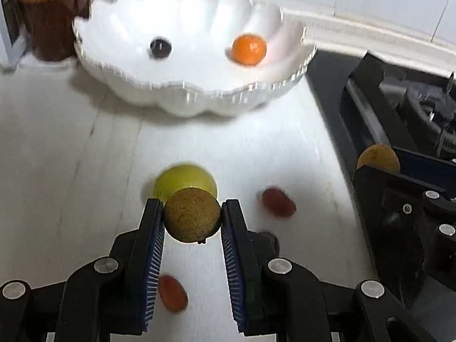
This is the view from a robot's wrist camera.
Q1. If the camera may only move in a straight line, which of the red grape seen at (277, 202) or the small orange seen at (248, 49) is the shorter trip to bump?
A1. the red grape

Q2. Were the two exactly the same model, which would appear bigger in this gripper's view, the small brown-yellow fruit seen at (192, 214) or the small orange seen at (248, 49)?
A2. the small brown-yellow fruit

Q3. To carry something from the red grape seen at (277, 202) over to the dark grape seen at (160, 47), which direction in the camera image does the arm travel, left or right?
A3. left

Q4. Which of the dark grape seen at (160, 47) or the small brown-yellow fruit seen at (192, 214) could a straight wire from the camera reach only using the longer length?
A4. the dark grape

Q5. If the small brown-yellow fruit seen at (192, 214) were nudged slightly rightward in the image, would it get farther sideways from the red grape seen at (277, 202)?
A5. no

